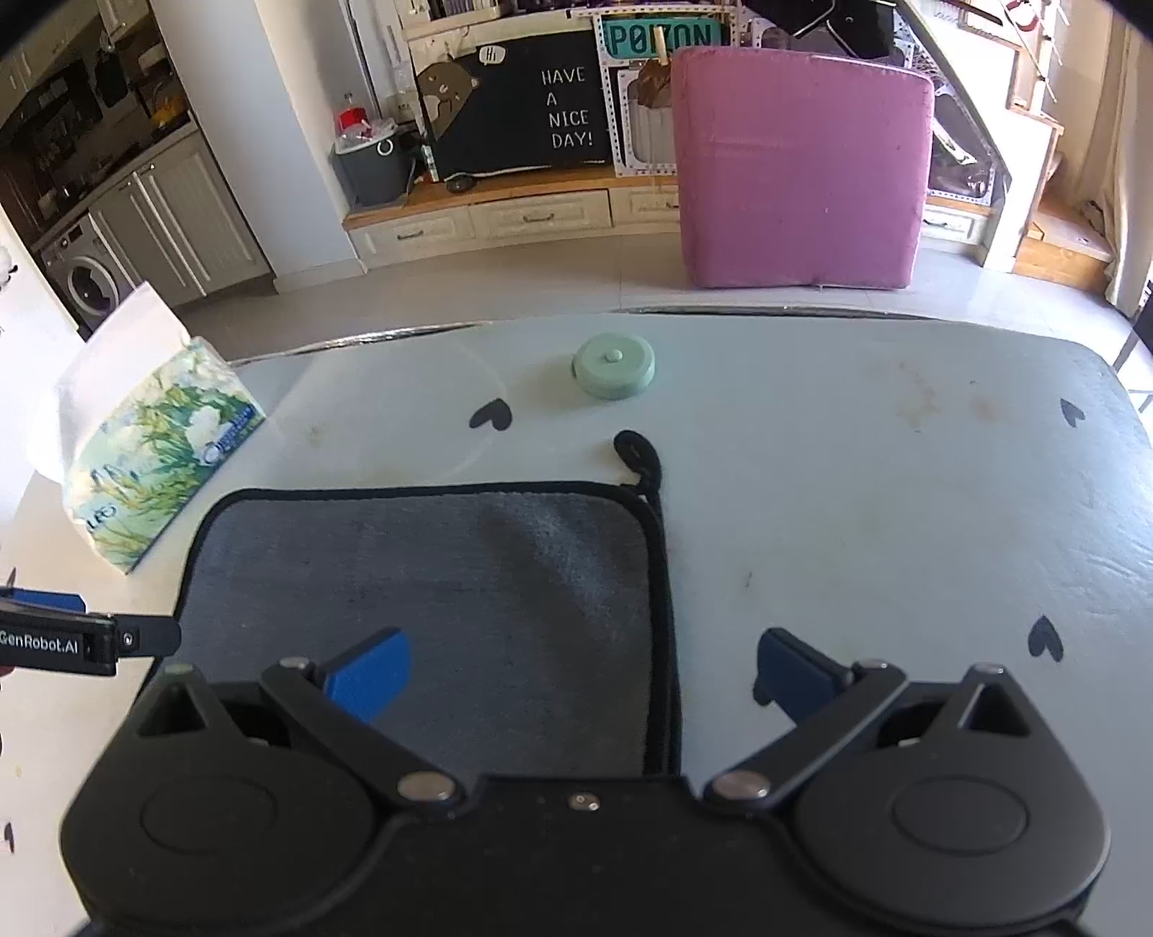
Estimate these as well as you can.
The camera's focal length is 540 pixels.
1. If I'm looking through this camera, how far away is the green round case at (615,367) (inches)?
Roughly 12.8 inches.
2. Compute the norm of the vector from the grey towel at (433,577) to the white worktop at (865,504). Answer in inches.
Approximately 9.3 inches.
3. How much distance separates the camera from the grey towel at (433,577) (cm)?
It's 26.8 centimeters away.
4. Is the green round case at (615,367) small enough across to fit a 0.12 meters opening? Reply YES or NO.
YES.
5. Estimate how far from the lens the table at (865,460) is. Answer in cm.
I'd say 28.0 centimeters.
